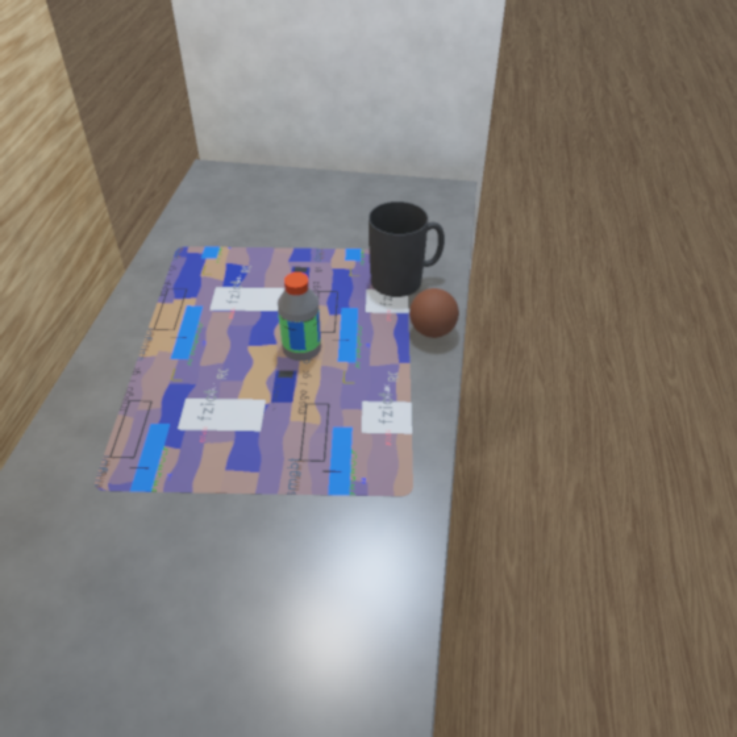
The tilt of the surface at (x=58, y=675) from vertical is 90 degrees.
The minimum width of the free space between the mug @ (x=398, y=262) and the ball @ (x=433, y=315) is 0.048 m.
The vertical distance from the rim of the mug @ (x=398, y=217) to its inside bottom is 0.105 m.
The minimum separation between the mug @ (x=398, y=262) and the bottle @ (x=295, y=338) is 0.126 m.
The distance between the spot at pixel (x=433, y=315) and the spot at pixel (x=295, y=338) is 0.182 m.
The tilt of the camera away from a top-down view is 45 degrees.
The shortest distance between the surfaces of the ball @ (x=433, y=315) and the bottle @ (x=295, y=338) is 0.121 m.
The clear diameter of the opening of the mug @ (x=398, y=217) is 0.080 m.
